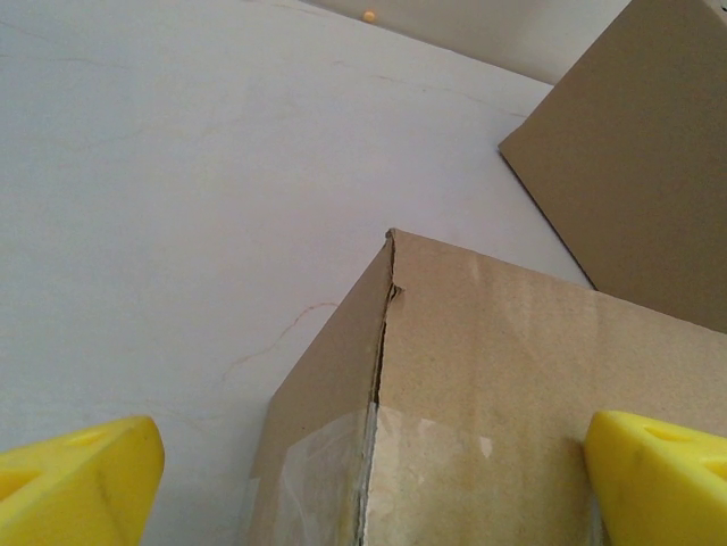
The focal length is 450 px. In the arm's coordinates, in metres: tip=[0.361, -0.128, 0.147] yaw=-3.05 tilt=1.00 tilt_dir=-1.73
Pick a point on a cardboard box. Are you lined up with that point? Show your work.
Cardboard box: at (427, 423)
Going straight down, the gripper lands at: (371, 438)
Gap right in the image: about 0.005 m
Gap up in the image: about 0.001 m
Image right, in the arm's axes = (cos(yaw), sin(yaw)) = (cos(-3.05), sin(-3.05)) = (-0.996, -0.091)
Image up, in the arm's axes = (-sin(yaw), cos(yaw)) = (0.091, -0.996)
Move = gap right * image right + gap up * image up = 0.005 * (-0.996, -0.091) + 0.001 * (0.091, -0.996) = (-0.005, -0.001) m
Goal = tip + move = (0.361, -0.128) + (-0.005, -0.001) = (0.356, -0.129) m
Length of the move = sqrt((-0.005)^2 + (-0.001)^2) = 0.005 m
Lined up (within 0.02 m)? 0.005 < 0.02, so yes
